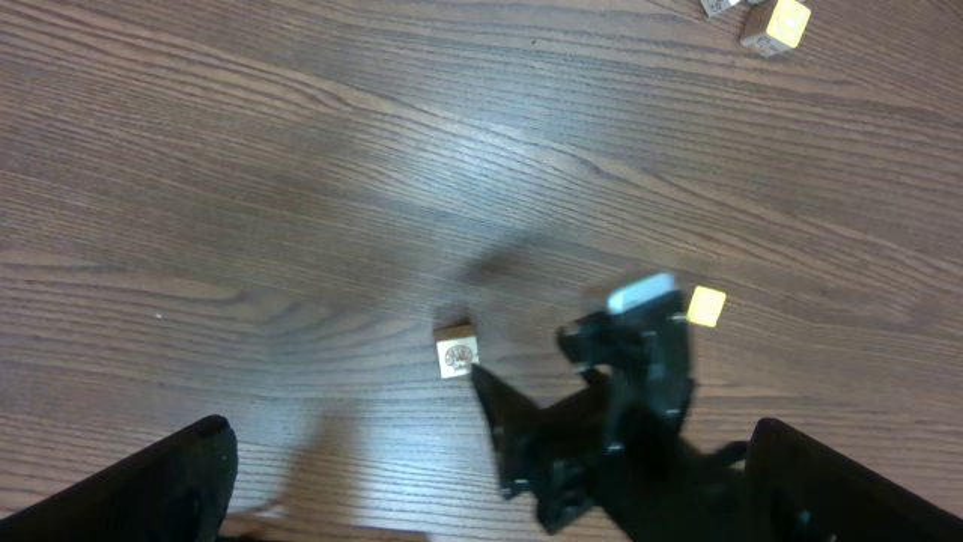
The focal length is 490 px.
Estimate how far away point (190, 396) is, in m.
0.366
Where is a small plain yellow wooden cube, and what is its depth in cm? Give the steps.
Location: (704, 307)
Edges: (700, 324), (712, 287)
Apparent span = √((712 - 700)² + (324 - 287)²) = 39 px
Physical span ≈ 3.2 cm
Depth = focal length × physical span / apparent span = 490 × 3.2 / 39 = 40.2 cm
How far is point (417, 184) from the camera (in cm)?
36.7
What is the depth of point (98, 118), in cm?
32.1
